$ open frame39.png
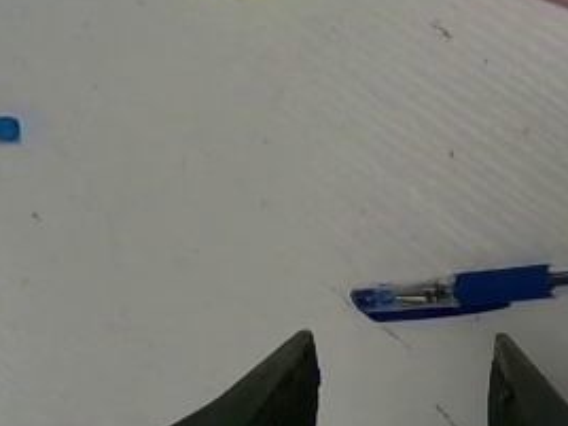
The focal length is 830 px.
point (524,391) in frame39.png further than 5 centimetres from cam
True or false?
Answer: True
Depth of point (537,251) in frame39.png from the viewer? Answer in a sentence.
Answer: Point (537,251) in frame39.png appears at a camera distance of 24.3 centimetres.
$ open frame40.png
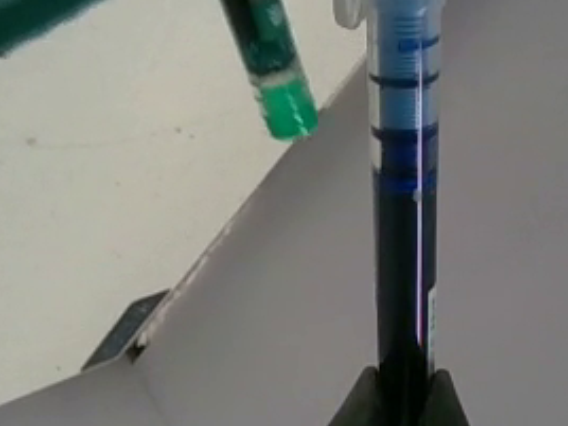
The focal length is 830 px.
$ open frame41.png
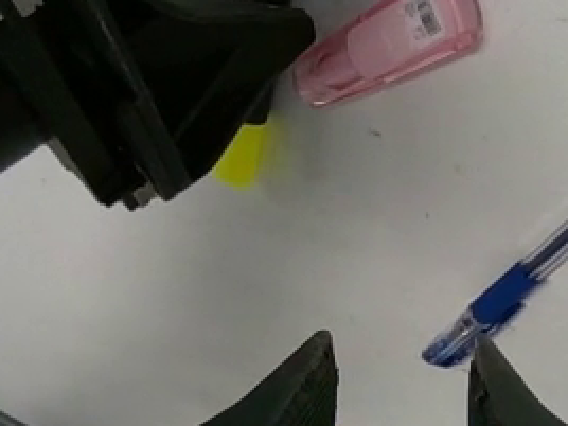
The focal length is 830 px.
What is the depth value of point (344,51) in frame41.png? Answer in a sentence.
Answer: Looking through the camera, point (344,51) in frame41.png is about 29.9 centimetres away.
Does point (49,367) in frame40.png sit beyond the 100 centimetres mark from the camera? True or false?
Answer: False
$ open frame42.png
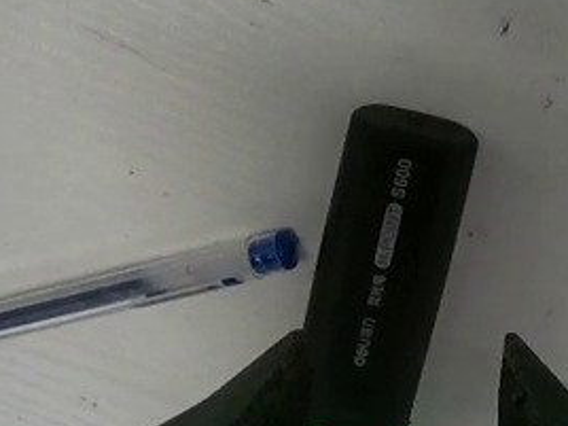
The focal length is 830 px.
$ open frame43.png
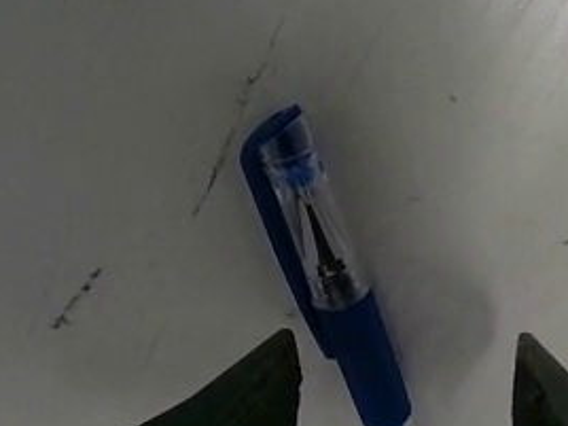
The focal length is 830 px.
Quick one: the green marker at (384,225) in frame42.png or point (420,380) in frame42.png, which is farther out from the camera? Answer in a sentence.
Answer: Comparing how far point (420,380) in frame42.png and the green marker at (384,225) in frame42.png are from the camera, the farther is point (420,380) in frame42.png.
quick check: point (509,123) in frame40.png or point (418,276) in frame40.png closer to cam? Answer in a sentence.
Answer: Of point (509,123) in frame40.png and point (418,276) in frame40.png, the one in front from the camera's view is point (418,276) in frame40.png.
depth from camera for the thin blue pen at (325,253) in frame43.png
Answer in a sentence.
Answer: Relative to the camera, the thin blue pen at (325,253) in frame43.png sits at a depth of 14.4 centimetres.
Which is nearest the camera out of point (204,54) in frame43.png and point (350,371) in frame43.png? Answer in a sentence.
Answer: Weighing point (204,54) in frame43.png against point (350,371) in frame43.png for camera distance, the nearer is point (204,54) in frame43.png.
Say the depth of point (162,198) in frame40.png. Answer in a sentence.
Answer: From the lens, point (162,198) in frame40.png is about 48.1 centimetres away.
